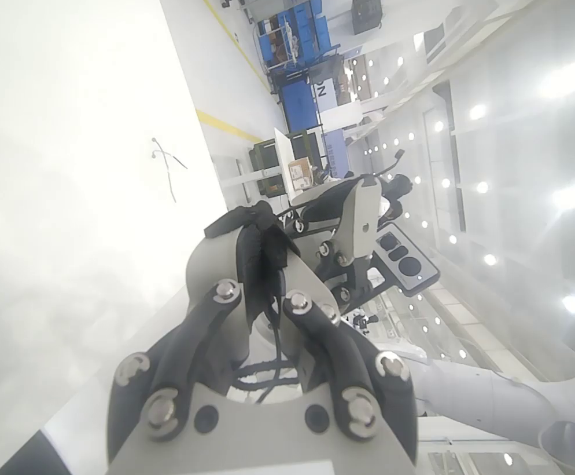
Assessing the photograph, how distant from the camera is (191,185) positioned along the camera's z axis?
451mm

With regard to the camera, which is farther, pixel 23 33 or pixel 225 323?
pixel 23 33

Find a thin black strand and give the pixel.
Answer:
[279, 303]

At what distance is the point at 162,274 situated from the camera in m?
0.33

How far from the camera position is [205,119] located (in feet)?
7.18

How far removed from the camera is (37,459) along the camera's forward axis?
1.269 feet

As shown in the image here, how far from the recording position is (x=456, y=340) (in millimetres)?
5184

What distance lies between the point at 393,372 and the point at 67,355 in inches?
9.82

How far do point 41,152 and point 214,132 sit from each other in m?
2.33

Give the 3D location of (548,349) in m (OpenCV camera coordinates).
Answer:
(3.977, 1.711, 4.322)

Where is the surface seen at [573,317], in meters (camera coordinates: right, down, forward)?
(4.006, 1.120, 3.987)

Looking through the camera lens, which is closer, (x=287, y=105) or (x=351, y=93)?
(x=287, y=105)

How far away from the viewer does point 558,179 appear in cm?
400.4

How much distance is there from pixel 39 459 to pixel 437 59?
266.72 inches

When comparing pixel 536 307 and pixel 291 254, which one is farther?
pixel 536 307

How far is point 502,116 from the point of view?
4.58 metres

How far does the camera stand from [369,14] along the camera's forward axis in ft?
14.89

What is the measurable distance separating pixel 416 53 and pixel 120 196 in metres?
7.22
